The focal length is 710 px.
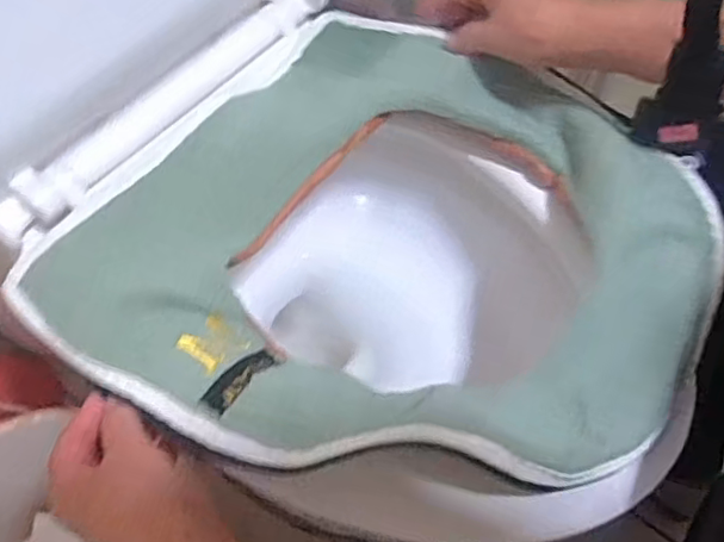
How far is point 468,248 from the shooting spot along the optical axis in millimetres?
631

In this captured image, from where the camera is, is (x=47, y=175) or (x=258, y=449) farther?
(x=47, y=175)

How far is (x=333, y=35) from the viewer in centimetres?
56.7

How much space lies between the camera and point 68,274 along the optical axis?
1.462 ft

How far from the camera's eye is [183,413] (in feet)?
1.347

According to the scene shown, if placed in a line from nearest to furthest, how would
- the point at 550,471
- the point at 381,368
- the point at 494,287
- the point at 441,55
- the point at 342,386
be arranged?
the point at 550,471, the point at 342,386, the point at 441,55, the point at 494,287, the point at 381,368

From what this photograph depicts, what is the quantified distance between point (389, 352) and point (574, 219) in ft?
0.892

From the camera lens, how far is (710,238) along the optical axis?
17.37 inches

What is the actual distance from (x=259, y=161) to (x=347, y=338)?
10.30 inches

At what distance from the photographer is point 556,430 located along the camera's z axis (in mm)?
410

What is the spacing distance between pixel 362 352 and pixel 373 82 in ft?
0.934

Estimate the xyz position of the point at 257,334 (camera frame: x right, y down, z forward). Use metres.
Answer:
(-0.068, 0.041, 0.464)

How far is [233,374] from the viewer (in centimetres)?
43.1

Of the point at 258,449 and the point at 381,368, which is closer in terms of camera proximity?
the point at 258,449

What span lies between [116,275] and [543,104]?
321 millimetres

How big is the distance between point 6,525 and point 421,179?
48.2 centimetres

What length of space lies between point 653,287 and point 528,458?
0.472 feet

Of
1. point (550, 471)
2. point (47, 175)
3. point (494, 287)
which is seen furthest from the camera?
point (494, 287)

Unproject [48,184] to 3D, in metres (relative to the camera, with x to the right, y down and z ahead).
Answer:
(-0.208, -0.058, 0.477)

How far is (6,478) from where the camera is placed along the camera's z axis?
26.37 inches

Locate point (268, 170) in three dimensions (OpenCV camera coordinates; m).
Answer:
(-0.065, -0.070, 0.498)

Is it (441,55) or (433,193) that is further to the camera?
(433,193)

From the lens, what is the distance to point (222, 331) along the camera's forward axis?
45.6 cm
